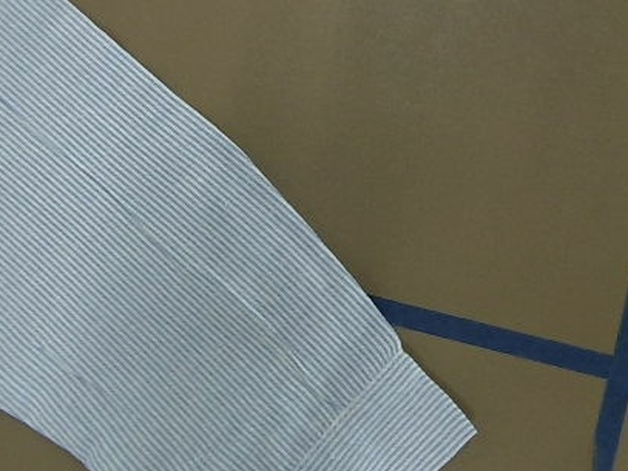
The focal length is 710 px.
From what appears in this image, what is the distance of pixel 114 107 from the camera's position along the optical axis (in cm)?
27.6

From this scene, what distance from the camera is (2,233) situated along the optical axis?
10.94 inches

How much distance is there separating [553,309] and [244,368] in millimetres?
117

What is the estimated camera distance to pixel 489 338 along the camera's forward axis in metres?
0.265

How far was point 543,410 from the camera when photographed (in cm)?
26.3

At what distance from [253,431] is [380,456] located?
48mm

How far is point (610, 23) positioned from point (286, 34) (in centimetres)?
12.1

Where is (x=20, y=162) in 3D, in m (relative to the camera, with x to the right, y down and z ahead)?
(-0.114, -0.028, 0.278)

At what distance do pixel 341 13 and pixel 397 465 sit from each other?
171mm

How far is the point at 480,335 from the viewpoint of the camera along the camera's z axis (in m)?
0.266

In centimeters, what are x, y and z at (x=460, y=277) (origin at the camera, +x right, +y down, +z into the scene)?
(5.5, 1.5, 26.6)

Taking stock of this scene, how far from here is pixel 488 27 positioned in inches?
10.50

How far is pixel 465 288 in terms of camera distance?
0.872 ft

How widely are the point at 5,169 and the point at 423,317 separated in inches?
6.74

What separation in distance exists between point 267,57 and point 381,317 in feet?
0.354

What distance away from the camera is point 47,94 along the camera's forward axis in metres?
0.278

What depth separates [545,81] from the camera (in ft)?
0.868

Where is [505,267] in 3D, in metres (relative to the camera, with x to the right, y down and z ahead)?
(0.071, 0.012, 0.265)
